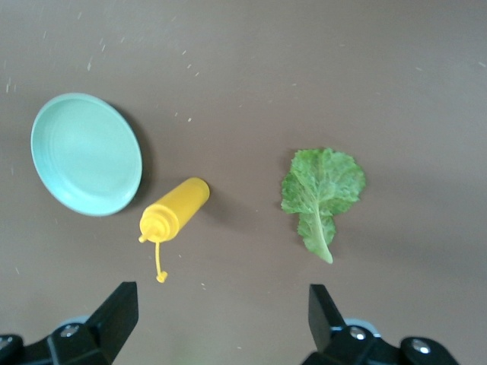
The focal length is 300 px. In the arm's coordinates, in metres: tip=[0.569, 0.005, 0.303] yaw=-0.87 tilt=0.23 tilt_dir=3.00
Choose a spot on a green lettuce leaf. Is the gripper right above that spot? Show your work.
Green lettuce leaf: pixel (323, 182)
Where the gripper would land: (271, 170)
Gap right in the image ≈ 0.077 m
Gap up in the image ≈ -0.013 m
Image right, in the arm's axes = (cos(yaw), sin(yaw)) = (cos(-0.87), sin(-0.87)) = (0.645, -0.764)
Image up, in the arm's axes = (-sin(yaw), cos(yaw)) = (0.764, 0.645)
Move = gap right × image right + gap up × image up = 0.077 × (0.645, -0.764) + (-0.013) × (0.764, 0.645) = (0.040, -0.067) m
Goal = tip + move = (0.569, 0.005) + (0.040, -0.067) = (0.609, -0.062) m
Length of the move = √(0.040² + (-0.067)²) = 0.078 m
Lined up (within 0.02 m)? 0.078 ≥ 0.02, so no
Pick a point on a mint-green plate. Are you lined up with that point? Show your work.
Mint-green plate: pixel (87, 157)
Where the gripper would land: (271, 170)
Gap right in the image ≈ -0.317 m
Gap up in the image ≈ 0.012 m
Image right, in the arm's axes = (cos(yaw), sin(yaw)) = (cos(-0.87), sin(-0.87)) = (0.645, -0.764)
Image up, in the arm's axes = (-sin(yaw), cos(yaw)) = (0.764, 0.645)
Move = gap right × image right + gap up × image up = -0.317 × (0.645, -0.764) + 0.012 × (0.764, 0.645) = (-0.195, 0.250) m
Goal = tip + move = (0.569, 0.005) + (-0.195, 0.250) = (0.374, 0.255) m
Length of the move = √((-0.195)² + 0.250²) = 0.317 m
Lined up (within 0.02 m)? 0.317 ≥ 0.02, so no
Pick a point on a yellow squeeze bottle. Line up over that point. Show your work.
Yellow squeeze bottle: pixel (164, 217)
Where the gripper would land: (271, 170)
Gap right in the image ≈ -0.111 m
Gap up in the image ≈ -0.026 m
Image right, in the arm's axes = (cos(yaw), sin(yaw)) = (cos(-0.87), sin(-0.87)) = (0.645, -0.764)
Image up, in the arm's axes = (-sin(yaw), cos(yaw)) = (0.764, 0.645)
Move = gap right × image right + gap up × image up = -0.111 × (0.645, -0.764) + (-0.026) × (0.764, 0.645) = (-0.091, 0.068) m
Goal = tip + move = (0.569, 0.005) + (-0.091, 0.068) = (0.478, 0.073) m
Length of the move = √((-0.091)² + 0.068²) = 0.114 m
Lined up before the move (within 0.02 m)? 0.114 ≥ 0.02, so no
